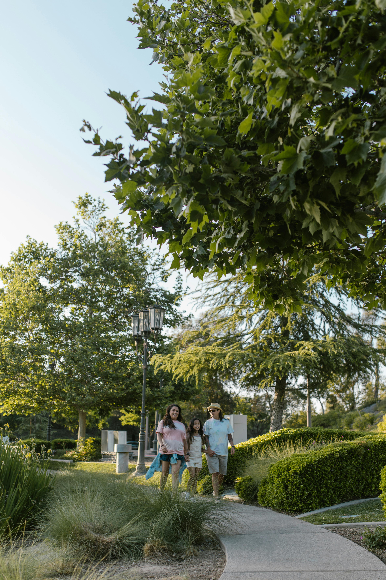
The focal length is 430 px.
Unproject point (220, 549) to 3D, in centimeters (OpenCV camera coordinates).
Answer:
(30, 283, 468)

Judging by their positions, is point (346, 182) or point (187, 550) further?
point (187, 550)

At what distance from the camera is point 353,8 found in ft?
7.36

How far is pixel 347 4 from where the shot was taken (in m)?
2.47

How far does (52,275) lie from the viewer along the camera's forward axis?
24.0 m

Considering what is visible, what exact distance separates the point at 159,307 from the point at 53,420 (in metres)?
21.0

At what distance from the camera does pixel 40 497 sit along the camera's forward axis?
6.29 m

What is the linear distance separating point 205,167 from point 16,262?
82.3ft

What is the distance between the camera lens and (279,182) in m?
2.73

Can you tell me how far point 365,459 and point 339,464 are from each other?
0.97m

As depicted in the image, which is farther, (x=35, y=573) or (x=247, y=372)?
(x=247, y=372)

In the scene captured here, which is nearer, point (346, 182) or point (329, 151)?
point (329, 151)

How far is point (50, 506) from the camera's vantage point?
18.7 ft

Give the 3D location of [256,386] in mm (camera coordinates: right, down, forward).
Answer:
(2828, 4245, 18969)

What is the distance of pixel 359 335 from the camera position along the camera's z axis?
18.0 m

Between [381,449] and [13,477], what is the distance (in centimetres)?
681

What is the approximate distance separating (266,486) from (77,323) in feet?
53.6

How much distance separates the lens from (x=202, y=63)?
157 inches

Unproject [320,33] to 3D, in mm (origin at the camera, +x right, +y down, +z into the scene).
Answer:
(739, -1481, 2482)

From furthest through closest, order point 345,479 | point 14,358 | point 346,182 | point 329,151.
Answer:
1. point 14,358
2. point 345,479
3. point 346,182
4. point 329,151

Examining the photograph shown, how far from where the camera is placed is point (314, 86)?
2.44 meters

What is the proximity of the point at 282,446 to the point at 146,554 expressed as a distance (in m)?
6.20

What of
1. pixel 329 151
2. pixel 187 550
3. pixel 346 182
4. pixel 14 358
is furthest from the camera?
pixel 14 358
